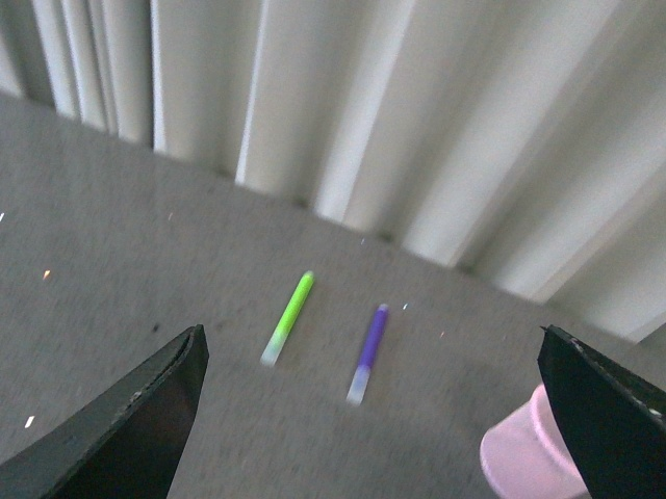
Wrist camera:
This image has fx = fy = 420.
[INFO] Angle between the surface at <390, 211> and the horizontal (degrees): 88
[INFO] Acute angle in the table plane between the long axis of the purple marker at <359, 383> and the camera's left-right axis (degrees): 72
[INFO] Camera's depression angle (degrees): 40
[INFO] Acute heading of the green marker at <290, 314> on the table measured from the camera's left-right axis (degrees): 73
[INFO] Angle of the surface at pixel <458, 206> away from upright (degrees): 3
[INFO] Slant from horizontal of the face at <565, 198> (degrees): 89
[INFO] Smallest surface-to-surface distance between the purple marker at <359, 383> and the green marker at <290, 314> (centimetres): 8.1
